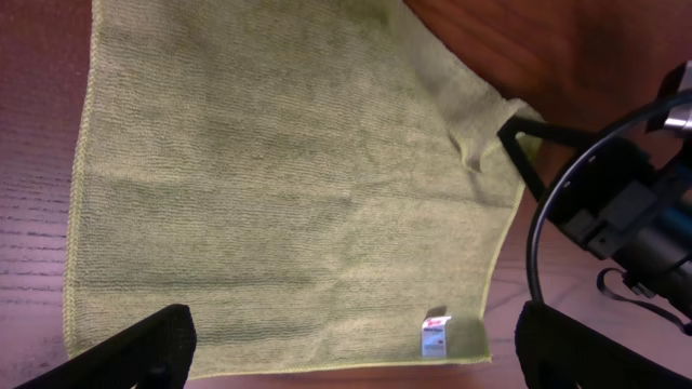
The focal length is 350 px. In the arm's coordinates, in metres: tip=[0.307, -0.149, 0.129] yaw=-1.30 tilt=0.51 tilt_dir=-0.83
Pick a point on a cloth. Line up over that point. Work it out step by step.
Cloth: at (289, 205)
Going straight down, the gripper lands at: (246, 202)
Gap right in the image: about 0.027 m
Gap up in the image: about -0.005 m
Image right, in the arm's axes = (cos(yaw), sin(yaw)) = (cos(-1.30), sin(-1.30)) = (0.267, -0.964)
Image up, in the arm's axes = (-sin(yaw), cos(yaw)) = (0.964, 0.267)
Move = gap right * image right + gap up * image up = 0.027 * (0.267, -0.964) + (-0.005) * (0.964, 0.267) = (0.002, -0.027) m
New position = tip + move = (0.307, -0.149) + (0.002, -0.027) = (0.309, -0.176) m
Distance to move = sqrt(0.002^2 + (-0.027)^2) = 0.027 m
Already lined up (within 0.02 m)? 0.027 >= 0.02, so no
